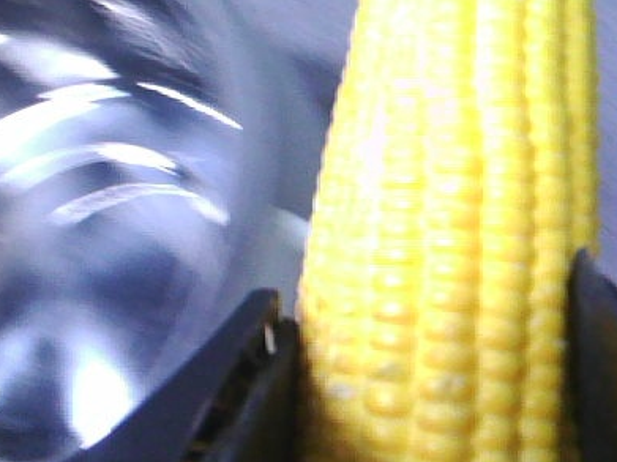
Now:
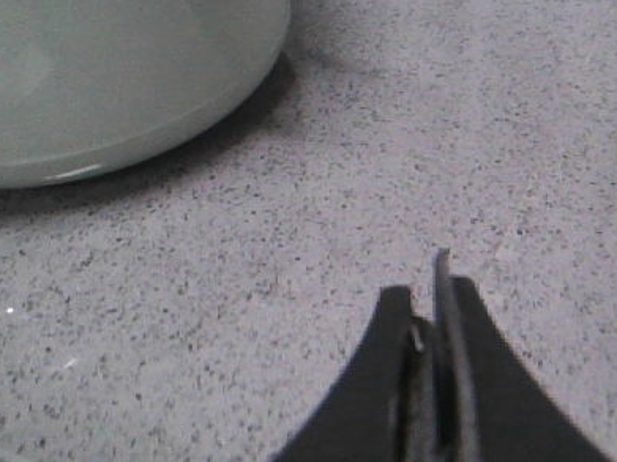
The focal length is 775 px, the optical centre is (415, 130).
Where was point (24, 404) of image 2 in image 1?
out of view
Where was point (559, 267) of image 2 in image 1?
out of view
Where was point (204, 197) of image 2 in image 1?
out of view
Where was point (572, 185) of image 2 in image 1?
out of view
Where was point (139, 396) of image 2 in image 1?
out of view
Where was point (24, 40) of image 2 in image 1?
out of view
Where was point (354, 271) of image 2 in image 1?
out of view
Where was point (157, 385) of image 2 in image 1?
out of view
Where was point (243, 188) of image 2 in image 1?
out of view
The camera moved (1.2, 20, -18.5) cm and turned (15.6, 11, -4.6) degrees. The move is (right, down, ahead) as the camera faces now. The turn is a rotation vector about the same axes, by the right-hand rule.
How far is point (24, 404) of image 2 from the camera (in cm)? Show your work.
Same point in image 1: out of view, so can't triangulate
Depth ≈ 29.5 cm
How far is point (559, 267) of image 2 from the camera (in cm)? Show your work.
Same point in image 1: out of view, so can't triangulate
Depth ≈ 34.8 cm
